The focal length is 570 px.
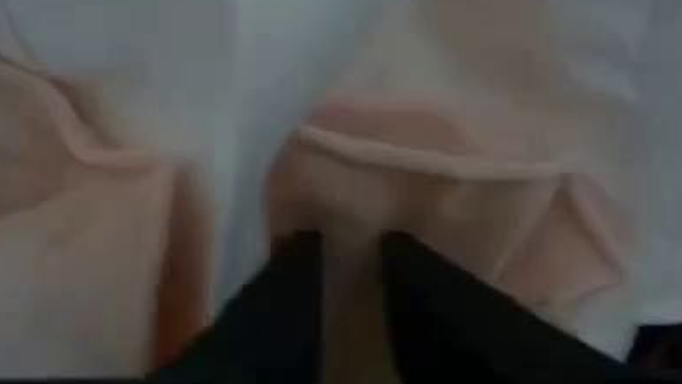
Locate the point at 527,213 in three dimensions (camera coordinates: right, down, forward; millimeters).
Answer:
(35, 4, 111)

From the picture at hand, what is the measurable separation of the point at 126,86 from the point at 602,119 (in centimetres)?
9.2

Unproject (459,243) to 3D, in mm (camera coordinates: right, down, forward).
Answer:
(22, 10, 110)

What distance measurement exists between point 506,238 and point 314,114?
0.044 meters

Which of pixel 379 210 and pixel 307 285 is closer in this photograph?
pixel 307 285

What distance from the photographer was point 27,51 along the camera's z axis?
95 millimetres

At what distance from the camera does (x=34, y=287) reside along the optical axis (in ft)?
0.322

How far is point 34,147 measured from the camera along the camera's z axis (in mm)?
97

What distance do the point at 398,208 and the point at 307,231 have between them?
1.7 cm

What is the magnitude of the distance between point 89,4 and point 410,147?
2.47 inches

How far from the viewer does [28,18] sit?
93 millimetres

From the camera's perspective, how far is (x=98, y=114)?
99mm

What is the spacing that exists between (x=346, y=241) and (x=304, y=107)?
26 mm

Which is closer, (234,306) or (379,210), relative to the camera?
(234,306)

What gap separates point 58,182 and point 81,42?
1.00 inches

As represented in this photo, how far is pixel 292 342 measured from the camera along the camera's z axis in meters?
0.064

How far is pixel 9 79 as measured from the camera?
0.093 metres

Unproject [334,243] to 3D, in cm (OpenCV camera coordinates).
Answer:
(-0.2, 0.9, 10.5)

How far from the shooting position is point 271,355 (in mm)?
61

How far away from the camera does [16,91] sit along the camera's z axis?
94 millimetres

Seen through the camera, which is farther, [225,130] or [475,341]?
[225,130]
